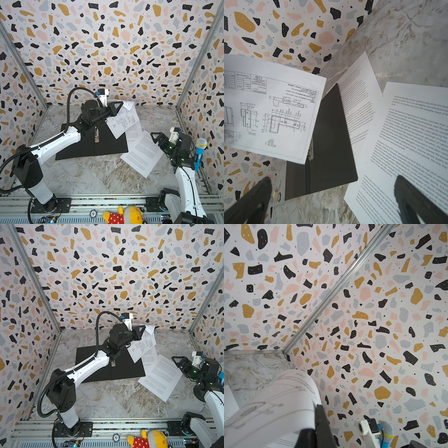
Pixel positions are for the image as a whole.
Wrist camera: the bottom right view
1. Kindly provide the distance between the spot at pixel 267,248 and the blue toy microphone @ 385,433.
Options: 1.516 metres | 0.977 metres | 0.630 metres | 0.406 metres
0.630 metres
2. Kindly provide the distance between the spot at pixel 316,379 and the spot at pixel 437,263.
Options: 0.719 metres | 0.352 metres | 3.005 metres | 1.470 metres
0.719 metres
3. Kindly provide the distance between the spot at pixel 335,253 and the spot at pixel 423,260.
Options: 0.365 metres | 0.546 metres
0.365 metres
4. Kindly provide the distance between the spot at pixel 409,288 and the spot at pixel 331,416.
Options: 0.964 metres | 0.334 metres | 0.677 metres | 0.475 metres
0.677 metres
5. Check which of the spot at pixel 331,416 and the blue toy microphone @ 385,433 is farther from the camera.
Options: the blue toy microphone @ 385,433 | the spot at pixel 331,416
the spot at pixel 331,416
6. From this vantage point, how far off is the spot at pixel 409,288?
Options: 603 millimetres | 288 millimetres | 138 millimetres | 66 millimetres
603 millimetres
